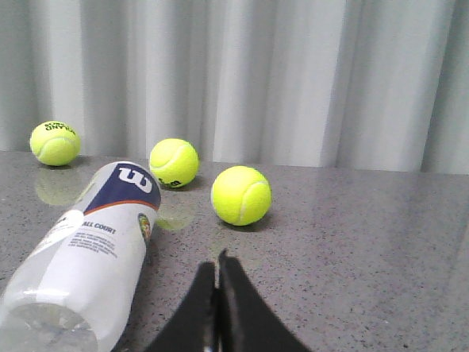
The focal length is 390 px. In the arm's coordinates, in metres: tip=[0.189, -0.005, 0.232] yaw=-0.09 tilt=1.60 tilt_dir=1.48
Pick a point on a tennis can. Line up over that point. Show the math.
Tennis can: at (84, 267)
Where the gripper would land: below the image
Offset right in the image ~ -0.077 m
Offset up in the image ~ 0.099 m
Image right, in the arm's axes = (cos(yaw), sin(yaw)) = (cos(-0.09), sin(-0.09)) = (0.996, -0.090)
Image up, in the arm's axes = (-sin(yaw), cos(yaw)) = (0.090, 0.996)
Move = offset right * image right + offset up * image up = -0.077 * (0.996, -0.090) + 0.099 * (0.090, 0.996) = (-0.068, 0.106) m
Goal = tip + move = (0.189, -0.005) + (-0.068, 0.106) = (0.121, 0.101) m
Distance to move = sqrt((-0.068)**2 + 0.106**2) = 0.126 m
Already lined up (within 0.02 m)? 0.126 >= 0.02, so no
